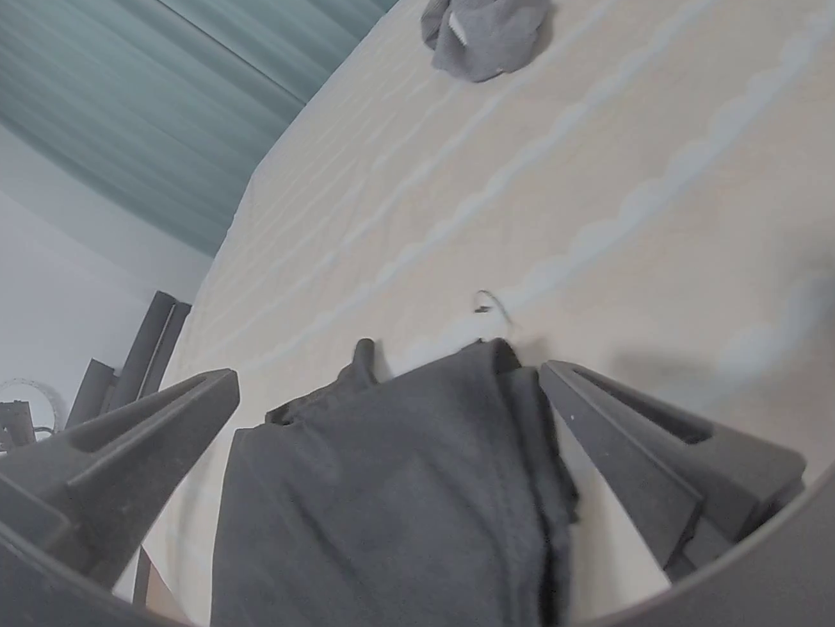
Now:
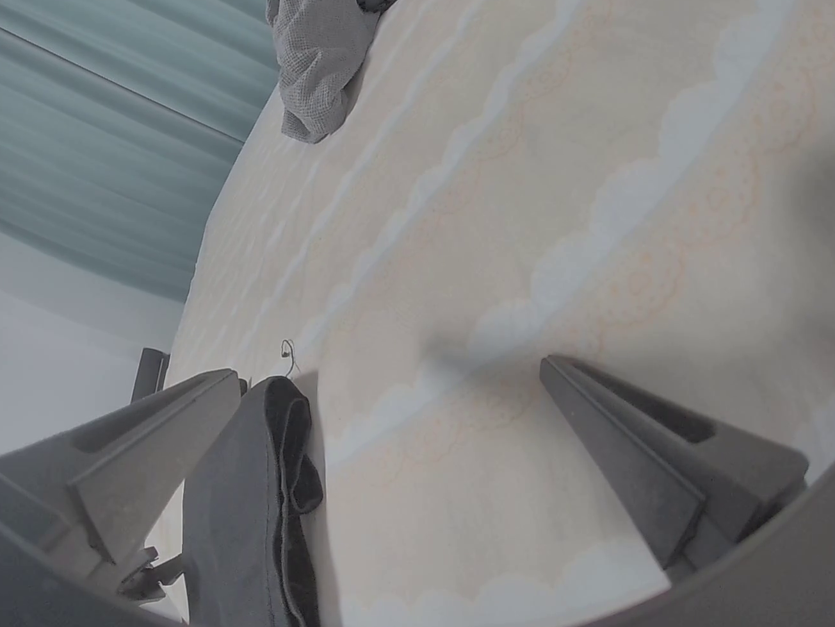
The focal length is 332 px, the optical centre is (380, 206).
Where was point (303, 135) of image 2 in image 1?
[463, 69]
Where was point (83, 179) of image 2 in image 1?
[133, 111]
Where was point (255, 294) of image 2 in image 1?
[378, 240]
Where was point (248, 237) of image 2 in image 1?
[347, 182]
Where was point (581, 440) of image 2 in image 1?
on the gripper
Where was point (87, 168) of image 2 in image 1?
[139, 101]
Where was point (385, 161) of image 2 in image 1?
[646, 93]
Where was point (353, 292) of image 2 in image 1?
[632, 227]
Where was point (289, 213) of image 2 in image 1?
[444, 152]
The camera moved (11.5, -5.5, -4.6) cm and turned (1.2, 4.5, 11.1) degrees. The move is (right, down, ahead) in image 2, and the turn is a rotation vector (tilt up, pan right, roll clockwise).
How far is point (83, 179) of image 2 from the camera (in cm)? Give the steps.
Match in image 1: (133, 111)
Lens distortion: too large to triangulate
Estimated depth ≈ 155.0 cm
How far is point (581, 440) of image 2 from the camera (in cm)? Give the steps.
Match in image 1: it moves with the camera, so can't triangulate
Estimated depth ≈ 6.2 cm
